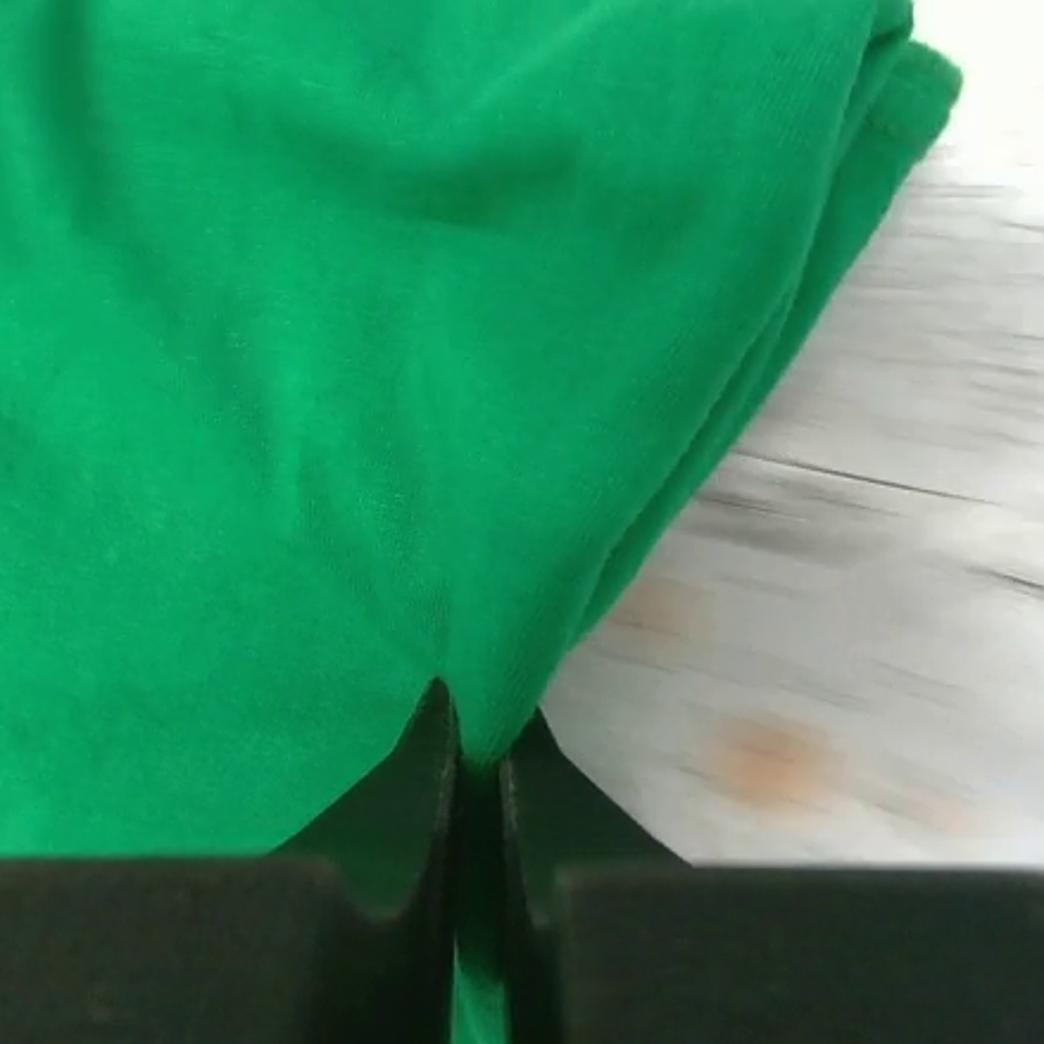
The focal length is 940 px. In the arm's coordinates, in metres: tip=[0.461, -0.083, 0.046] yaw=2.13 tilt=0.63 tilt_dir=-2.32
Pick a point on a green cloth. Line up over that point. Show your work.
Green cloth: pixel (229, 365)
Spot straight below the gripper: (516, 630)
Gap right in the picture ≈ -0.050 m
Gap up in the picture ≈ 0.050 m
Picture right, in the arm's axes = (cos(yaw), sin(yaw)) = (cos(2.13), sin(2.13)) = (-0.531, 0.848)
Picture up, in the arm's axes = (-sin(yaw), cos(yaw)) = (-0.848, -0.531)
Move = gap right × picture right + gap up × picture up = -0.050 × (-0.531, 0.848) + 0.050 × (-0.848, -0.531) = (-0.016, -0.069) m
Target = tip + move = (0.461, -0.083) + (-0.016, -0.069) = (0.445, -0.152) m
Length of the move = √((-0.016)² + (-0.069)²) = 0.071 m
Already lined up (within 0.02 m)? 0.071 ≥ 0.02, so no
